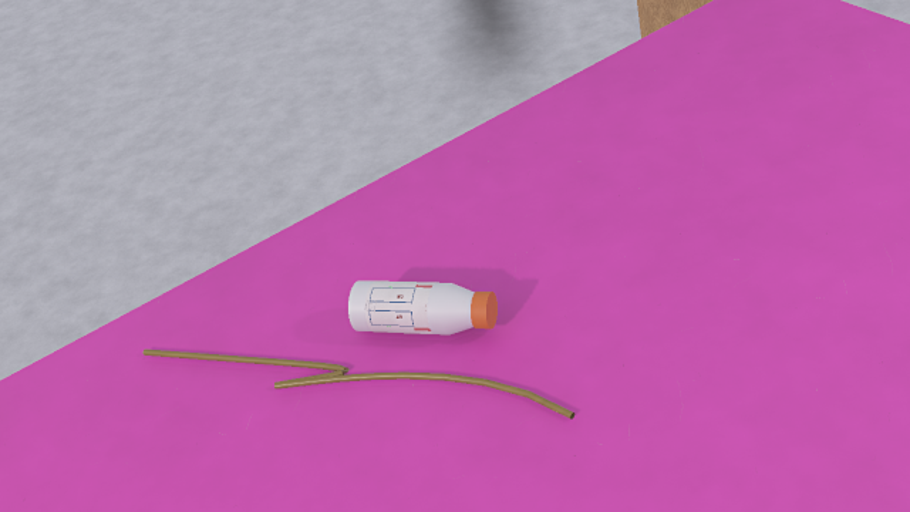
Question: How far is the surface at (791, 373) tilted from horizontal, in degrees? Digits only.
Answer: 0

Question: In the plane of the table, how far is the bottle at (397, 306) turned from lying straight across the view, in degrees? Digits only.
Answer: 16

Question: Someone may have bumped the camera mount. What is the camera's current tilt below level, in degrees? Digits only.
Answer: 38

